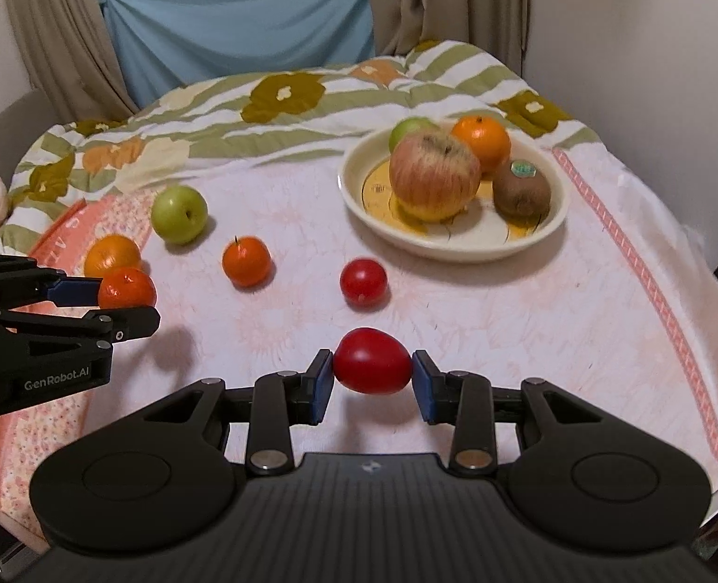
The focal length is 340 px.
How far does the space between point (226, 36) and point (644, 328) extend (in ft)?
5.429

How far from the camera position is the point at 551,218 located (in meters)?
0.246

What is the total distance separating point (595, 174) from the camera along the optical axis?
31.0 centimetres

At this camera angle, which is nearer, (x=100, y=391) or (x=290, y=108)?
(x=100, y=391)

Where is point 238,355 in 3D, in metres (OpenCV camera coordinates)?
(-0.082, 0.044, 0.225)

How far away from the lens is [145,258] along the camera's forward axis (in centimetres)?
29.7

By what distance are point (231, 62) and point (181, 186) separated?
1.363m

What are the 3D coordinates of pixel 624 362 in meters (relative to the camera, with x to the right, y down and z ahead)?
(0.183, 0.052, 0.187)

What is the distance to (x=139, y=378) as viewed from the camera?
0.711 ft

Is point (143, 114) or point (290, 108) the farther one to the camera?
point (143, 114)

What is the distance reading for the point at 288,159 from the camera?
69.8 centimetres

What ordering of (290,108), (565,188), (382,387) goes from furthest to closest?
(290,108) → (565,188) → (382,387)

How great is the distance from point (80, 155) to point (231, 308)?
3.493ft

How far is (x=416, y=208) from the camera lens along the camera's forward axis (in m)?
0.251

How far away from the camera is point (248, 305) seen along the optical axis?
25.0 cm

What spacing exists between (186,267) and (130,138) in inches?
38.38

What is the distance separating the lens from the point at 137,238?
0.320m

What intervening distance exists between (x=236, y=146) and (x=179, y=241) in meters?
0.583

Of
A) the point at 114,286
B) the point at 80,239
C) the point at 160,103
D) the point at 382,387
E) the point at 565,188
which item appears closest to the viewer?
the point at 382,387

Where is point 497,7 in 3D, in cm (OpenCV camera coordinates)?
(56.0, -115.3, 97.9)

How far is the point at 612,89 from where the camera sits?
2.340ft

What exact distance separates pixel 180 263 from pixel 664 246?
44.1cm

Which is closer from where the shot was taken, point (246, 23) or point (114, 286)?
point (114, 286)
